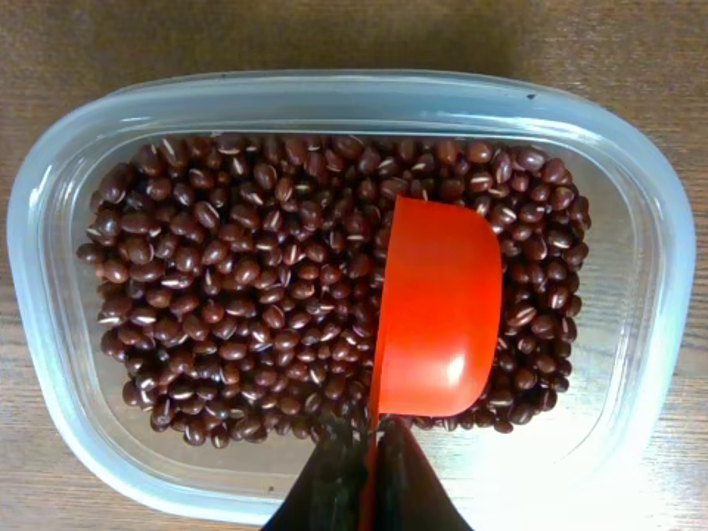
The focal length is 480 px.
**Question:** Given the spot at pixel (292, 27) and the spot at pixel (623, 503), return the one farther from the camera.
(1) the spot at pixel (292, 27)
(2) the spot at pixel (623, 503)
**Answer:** (2)

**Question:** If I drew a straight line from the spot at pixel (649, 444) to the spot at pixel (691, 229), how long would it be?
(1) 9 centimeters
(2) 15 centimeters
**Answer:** (2)

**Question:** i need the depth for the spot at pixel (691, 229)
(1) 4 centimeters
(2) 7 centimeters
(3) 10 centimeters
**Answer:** (3)

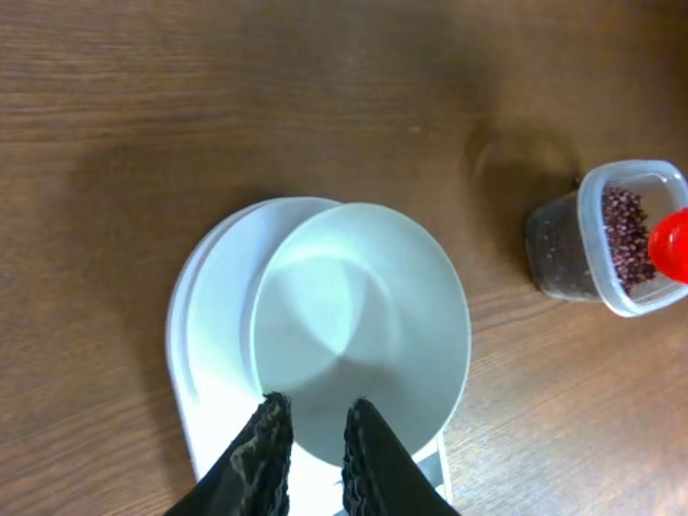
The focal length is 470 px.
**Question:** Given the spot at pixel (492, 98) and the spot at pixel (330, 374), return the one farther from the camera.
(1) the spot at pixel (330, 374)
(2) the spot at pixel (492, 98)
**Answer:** (2)

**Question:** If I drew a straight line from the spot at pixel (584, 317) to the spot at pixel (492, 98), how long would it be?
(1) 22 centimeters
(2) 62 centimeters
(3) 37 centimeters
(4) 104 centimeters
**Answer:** (1)

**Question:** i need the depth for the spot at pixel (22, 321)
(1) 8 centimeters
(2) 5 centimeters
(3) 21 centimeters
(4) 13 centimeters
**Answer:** (3)

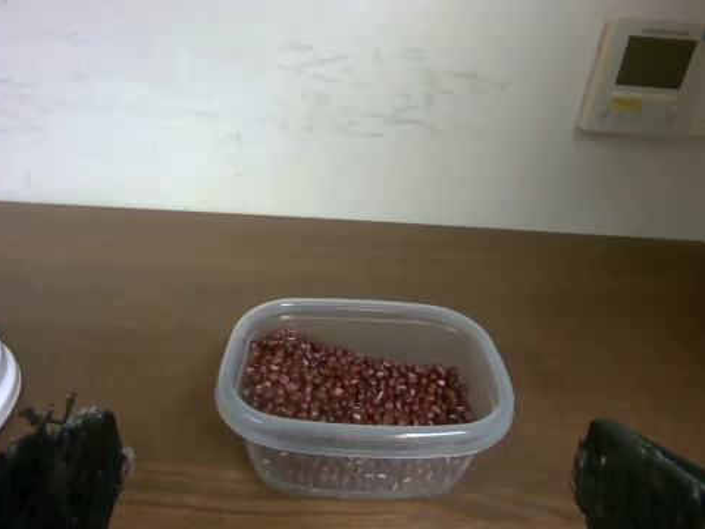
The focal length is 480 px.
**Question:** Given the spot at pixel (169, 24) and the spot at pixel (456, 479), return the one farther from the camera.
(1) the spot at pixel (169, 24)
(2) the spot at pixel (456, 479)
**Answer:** (1)

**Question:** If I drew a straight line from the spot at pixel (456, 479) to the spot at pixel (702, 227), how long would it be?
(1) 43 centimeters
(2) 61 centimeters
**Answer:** (2)

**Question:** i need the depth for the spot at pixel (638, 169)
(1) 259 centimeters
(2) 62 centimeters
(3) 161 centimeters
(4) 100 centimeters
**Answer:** (2)

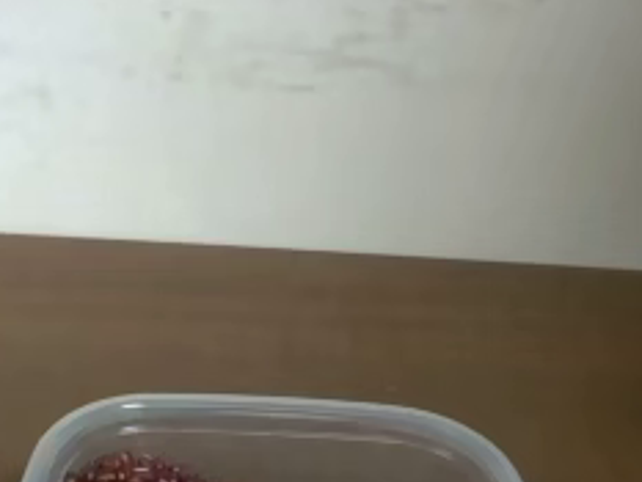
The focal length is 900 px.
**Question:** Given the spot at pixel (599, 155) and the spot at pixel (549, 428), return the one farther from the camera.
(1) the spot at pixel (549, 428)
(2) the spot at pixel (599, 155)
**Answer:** (2)

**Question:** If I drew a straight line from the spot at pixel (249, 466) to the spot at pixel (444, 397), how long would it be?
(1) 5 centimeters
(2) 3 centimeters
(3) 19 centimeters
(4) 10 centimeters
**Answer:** (3)

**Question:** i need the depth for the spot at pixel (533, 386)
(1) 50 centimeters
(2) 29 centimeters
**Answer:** (1)

